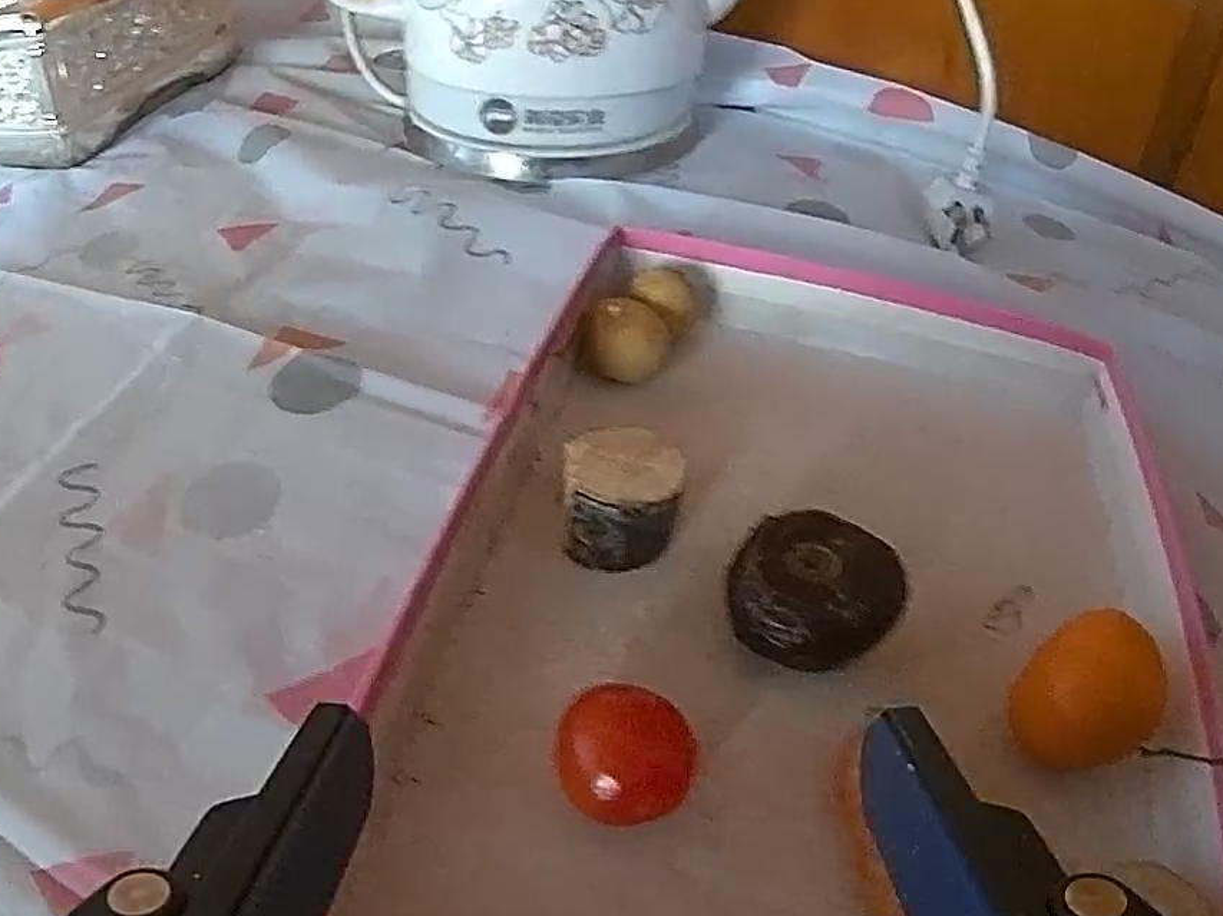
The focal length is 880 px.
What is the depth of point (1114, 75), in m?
0.412
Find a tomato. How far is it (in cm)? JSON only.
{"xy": [625, 753], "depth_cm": 16.3}
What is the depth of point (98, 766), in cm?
17.0
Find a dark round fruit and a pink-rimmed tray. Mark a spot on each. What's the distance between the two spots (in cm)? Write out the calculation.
Dark round fruit: pixel (816, 591), depth: about 19.5 cm
Pink-rimmed tray: pixel (1139, 482), depth: about 23.4 cm
Offset across the image: about 11.6 cm
Depth offset = 23.4 - 19.5 = 3.9 cm
Straight-line distance = sqrt(offset across the image^2 + depth offset^2) = sqrt(11.6^2 + 3.9^2) = 12.2 cm
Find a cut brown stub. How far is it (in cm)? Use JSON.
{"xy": [622, 498], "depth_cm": 20.8}
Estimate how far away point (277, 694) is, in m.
0.192
